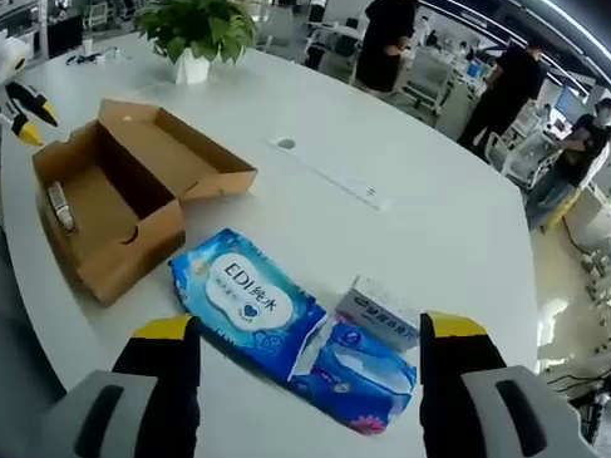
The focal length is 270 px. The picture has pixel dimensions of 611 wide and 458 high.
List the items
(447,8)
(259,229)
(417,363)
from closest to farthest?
(417,363) < (259,229) < (447,8)

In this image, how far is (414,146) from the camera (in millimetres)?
719

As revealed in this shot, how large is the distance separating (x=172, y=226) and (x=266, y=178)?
8.56 inches

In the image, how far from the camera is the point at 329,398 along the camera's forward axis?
23.4 cm

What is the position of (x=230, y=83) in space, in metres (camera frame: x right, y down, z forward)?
(-0.244, -0.460, 0.729)

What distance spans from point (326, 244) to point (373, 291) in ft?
0.435

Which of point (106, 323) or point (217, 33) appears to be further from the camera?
point (217, 33)

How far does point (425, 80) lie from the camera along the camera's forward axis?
2.392m

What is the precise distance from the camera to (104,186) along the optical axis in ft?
1.198

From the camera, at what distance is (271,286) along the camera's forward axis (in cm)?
30.6

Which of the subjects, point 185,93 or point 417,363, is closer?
point 417,363

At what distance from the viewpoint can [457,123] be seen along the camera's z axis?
2.314 metres

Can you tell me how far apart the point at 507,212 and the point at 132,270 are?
2.904ft

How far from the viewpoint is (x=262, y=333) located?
26.7 cm

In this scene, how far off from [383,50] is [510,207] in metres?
1.367

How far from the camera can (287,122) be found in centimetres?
62.8

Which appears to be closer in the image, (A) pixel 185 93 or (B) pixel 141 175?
(B) pixel 141 175

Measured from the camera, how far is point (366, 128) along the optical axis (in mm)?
710

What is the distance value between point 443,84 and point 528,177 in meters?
1.369

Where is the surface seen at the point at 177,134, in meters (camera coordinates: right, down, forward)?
(-0.257, -0.182, 0.460)

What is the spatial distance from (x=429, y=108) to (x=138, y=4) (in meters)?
6.098

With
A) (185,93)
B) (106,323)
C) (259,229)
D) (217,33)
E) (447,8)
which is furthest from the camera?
(447,8)

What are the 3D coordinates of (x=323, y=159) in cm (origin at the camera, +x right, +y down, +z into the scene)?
(3.8, -14.8, 55.4)
